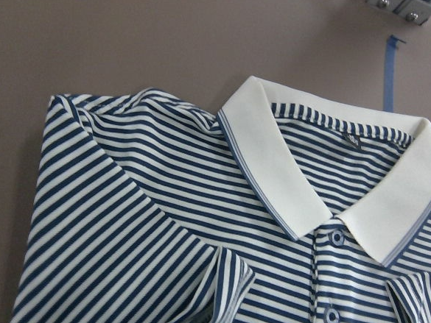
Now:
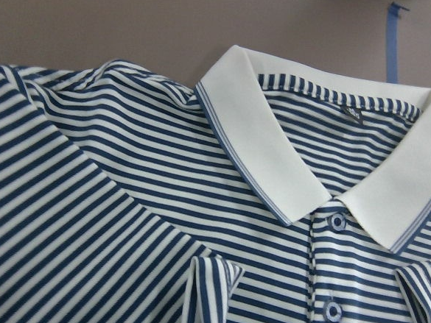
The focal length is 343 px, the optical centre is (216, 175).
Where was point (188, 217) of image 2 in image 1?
[210, 230]
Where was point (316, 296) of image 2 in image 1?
[318, 302]
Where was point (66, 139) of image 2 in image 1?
[112, 161]
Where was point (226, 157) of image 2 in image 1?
[243, 177]
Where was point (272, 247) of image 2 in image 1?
[280, 258]
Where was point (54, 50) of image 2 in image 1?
[94, 77]
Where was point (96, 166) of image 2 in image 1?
[135, 184]
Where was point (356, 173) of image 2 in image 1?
[354, 193]
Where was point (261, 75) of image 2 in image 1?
[274, 104]
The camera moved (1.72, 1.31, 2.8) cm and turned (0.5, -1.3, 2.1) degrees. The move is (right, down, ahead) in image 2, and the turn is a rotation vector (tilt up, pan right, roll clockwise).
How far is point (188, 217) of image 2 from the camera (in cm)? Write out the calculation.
Match in image 1: (210, 230)
Lens distortion: small
Corrected for the turn = (210, 230) rotated by (-0.5, 1.3, -2.1) degrees = (220, 233)
Disparity in x = 220 − 188 = 32 px
Pixels from centre = 220 − 216 = 4 px
Depth = (focal length × move right − pixels from centre × move ahead) / disparity = (343 × 1.72 − 4 × 2.8) / 32 = (589.96 − 11.2) / 32 = 578.76 / 32 = 18.1 cm
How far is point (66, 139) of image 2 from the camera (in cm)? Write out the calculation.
Match in image 1: (112, 161)
Lens distortion: small
Corrected for the turn = (112, 161) rotated by (-0.5, 1.3, -2.1) degrees = (120, 168)
Disparity in x = 120 − 66 = 54 px
Pixels from centre = 120 − 216 = -96 px
Depth = (focal length × move right − pixels from centre × move ahead) / disparity = (343 × 1.72 − (-96) × 2.8) / 54 = (589.96 − (-268.8)) / 54 = 858.76 / 54 = 15.9 cm
